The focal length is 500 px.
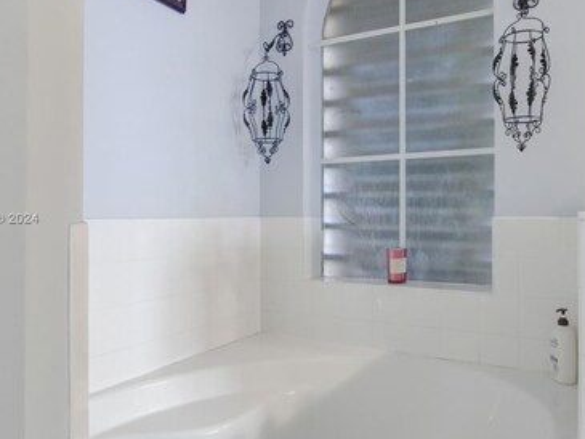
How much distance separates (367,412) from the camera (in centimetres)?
177

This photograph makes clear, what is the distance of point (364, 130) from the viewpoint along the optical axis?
88.8 inches

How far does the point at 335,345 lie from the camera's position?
2.08 m

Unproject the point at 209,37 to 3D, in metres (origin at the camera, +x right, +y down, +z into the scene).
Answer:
(-0.32, -0.73, 2.06)

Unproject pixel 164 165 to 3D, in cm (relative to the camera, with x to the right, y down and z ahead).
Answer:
(-45, -19, 185)

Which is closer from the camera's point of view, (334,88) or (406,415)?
(406,415)

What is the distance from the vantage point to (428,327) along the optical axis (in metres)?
1.90

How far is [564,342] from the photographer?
1.53 meters

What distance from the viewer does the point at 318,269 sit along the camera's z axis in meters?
2.30

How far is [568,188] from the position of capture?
1.66 m

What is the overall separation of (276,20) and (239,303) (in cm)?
129

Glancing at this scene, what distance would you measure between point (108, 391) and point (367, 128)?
145cm

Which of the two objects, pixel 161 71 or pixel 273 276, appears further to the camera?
pixel 273 276

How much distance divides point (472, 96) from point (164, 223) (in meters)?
1.29

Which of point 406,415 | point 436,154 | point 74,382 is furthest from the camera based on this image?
point 436,154

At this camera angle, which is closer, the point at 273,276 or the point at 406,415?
the point at 406,415

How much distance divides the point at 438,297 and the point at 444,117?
0.75m

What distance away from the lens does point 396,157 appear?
2.15m

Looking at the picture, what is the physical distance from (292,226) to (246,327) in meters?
0.48

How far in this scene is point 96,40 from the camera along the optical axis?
1.61 metres

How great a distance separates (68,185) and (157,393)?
1.47 metres

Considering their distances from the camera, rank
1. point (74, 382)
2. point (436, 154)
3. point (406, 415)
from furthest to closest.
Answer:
point (436, 154)
point (406, 415)
point (74, 382)

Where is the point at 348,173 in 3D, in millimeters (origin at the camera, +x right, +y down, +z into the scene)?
(264, -210, 2295)
